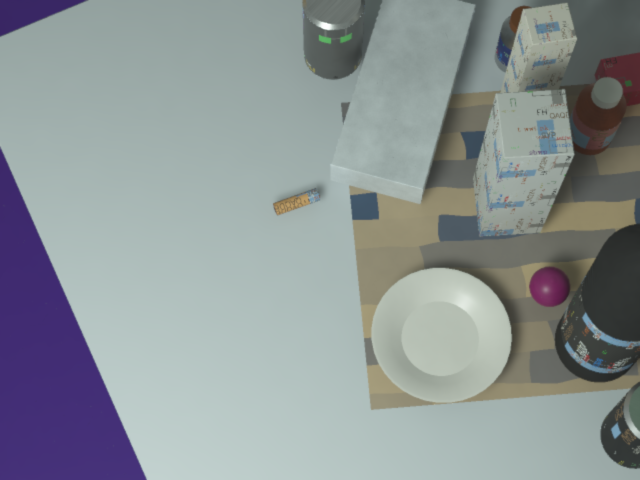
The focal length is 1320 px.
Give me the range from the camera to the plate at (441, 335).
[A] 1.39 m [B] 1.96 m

A

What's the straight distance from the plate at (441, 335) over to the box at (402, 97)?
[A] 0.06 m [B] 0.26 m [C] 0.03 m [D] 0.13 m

B

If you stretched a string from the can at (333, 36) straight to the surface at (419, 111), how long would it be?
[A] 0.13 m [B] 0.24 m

A

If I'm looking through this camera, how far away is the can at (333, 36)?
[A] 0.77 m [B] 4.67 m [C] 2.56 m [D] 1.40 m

D

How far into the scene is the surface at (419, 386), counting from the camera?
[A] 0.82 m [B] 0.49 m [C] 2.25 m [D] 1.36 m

D

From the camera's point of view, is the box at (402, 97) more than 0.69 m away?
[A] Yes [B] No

A

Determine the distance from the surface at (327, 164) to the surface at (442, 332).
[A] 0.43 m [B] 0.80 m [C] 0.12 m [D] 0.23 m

D

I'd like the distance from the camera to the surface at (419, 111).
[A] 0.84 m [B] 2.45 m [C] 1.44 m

C

